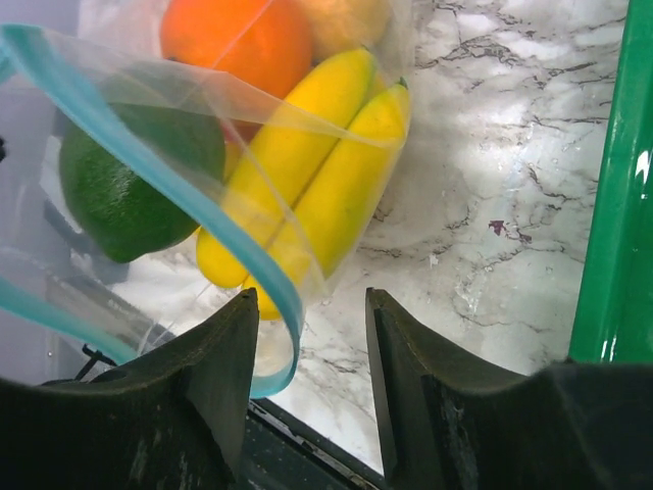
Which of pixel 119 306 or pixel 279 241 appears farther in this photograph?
pixel 119 306

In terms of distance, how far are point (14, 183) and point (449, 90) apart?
1.786ft

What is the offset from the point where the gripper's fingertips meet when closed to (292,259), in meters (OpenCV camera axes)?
(-0.012, -0.014, 0.039)

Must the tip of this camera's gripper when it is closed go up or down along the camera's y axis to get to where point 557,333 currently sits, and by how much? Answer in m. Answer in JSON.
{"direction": "down", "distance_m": 0.030}

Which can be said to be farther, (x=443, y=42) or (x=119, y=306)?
(x=119, y=306)

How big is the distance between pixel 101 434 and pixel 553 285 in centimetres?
23.7

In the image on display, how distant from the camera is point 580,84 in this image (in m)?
0.209

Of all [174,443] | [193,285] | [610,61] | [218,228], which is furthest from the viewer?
[193,285]

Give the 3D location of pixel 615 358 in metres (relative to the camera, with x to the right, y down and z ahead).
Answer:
(0.152, 0.059, 0.210)

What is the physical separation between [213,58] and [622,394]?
0.627 ft

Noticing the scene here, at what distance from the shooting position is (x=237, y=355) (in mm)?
115

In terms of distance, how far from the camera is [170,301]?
43.1 cm

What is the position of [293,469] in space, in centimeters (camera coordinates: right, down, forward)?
(-3.3, 20.0, 36.0)

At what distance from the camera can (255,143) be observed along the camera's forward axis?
18.4 cm

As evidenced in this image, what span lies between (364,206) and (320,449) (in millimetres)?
241

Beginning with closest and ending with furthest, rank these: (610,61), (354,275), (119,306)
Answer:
(610,61) → (354,275) → (119,306)

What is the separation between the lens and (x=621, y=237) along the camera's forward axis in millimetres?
159

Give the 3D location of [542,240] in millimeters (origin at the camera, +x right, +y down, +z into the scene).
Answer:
(122, -4, 228)

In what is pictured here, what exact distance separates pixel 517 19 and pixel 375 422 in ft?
0.928

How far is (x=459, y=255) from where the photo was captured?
255 millimetres

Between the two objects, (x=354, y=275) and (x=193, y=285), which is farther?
(x=193, y=285)

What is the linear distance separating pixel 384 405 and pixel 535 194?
6.71 inches

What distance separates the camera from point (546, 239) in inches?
8.93

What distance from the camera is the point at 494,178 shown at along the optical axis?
9.39 inches

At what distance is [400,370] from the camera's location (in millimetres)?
86

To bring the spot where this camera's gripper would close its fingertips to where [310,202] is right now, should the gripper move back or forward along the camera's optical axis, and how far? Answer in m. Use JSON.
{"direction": "forward", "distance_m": 0.041}

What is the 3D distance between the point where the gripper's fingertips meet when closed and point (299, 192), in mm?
61
